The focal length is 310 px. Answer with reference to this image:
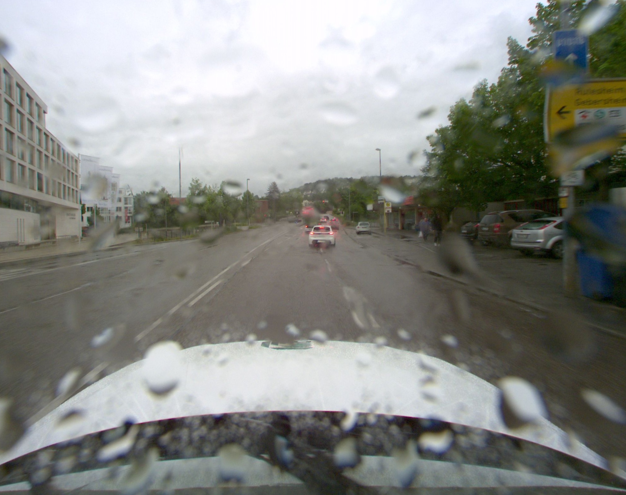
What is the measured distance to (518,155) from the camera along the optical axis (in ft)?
22.2

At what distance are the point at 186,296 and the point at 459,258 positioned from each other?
1082cm

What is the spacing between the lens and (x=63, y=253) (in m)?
14.9

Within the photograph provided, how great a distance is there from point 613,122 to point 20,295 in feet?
41.8

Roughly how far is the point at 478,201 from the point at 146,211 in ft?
238

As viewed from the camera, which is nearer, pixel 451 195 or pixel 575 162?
pixel 575 162

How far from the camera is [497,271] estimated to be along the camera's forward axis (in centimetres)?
987

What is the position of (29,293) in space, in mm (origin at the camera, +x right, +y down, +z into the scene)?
(-6645, 1072, 6641)

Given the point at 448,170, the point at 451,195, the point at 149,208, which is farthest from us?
the point at 149,208

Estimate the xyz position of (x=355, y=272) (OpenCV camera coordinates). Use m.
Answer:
(1.30, 0.74, 9.99)

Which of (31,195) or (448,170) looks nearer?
(448,170)

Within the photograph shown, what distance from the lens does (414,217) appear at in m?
40.8

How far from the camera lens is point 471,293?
743cm

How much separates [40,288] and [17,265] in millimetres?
7484

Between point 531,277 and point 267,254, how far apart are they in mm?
10376

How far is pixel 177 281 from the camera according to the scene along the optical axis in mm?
8110

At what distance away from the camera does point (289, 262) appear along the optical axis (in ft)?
39.3

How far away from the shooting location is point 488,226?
15888 mm

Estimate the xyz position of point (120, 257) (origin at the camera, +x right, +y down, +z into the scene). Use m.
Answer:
(-8.92, 0.49, 13.47)

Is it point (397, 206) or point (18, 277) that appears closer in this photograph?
point (18, 277)

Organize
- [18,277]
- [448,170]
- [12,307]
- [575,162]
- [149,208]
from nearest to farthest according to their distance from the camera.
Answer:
1. [12,307]
2. [575,162]
3. [18,277]
4. [448,170]
5. [149,208]

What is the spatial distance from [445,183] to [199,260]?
1885 cm

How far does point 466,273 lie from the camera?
9.84 meters
